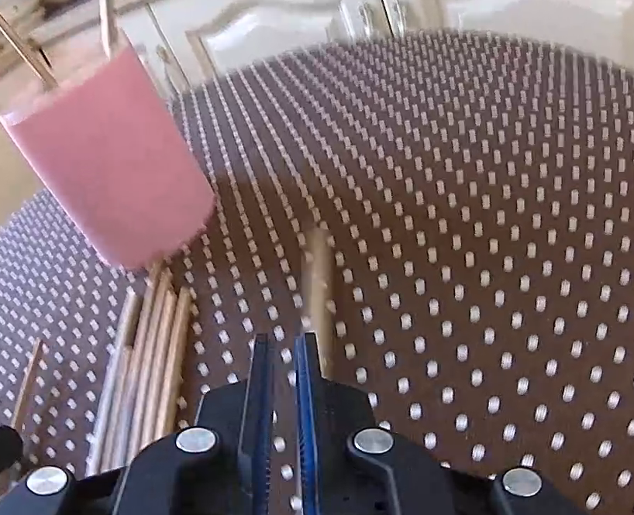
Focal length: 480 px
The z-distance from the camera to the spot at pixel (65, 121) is 193 millimetres.
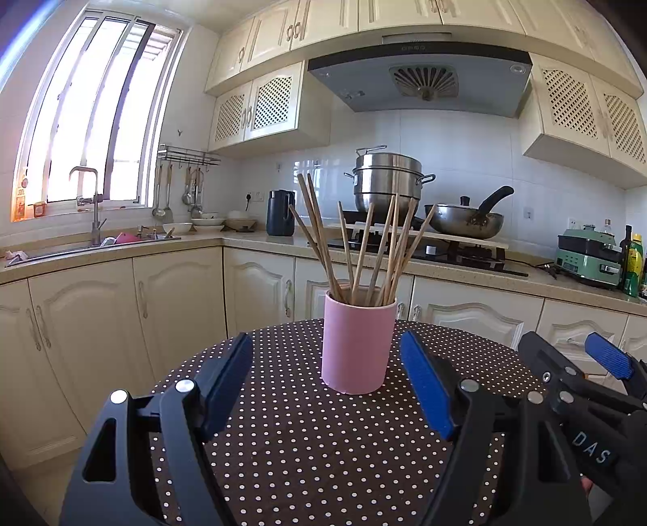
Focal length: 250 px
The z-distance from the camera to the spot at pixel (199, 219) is 1328 millimetres.
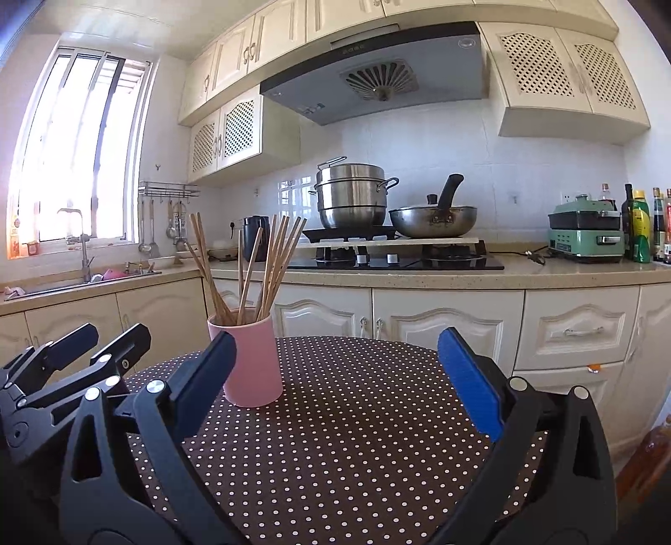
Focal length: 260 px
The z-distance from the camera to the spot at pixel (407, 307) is 644 millimetres.
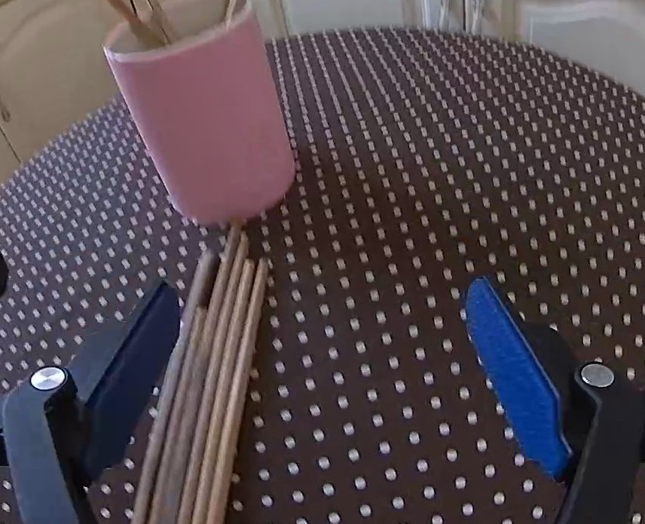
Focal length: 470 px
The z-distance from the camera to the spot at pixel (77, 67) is 887 millimetres.
